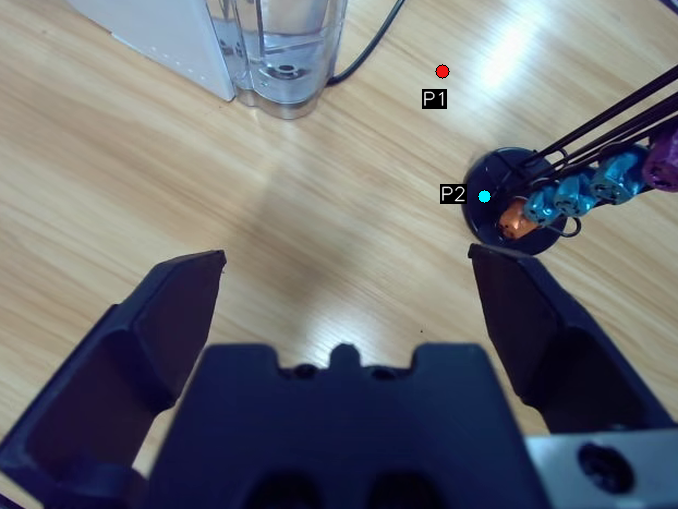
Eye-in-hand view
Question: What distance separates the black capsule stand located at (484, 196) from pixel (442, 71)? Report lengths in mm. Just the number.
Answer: 137

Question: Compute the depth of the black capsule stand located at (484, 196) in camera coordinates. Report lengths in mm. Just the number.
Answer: 310

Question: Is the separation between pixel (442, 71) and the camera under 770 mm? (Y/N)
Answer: Y

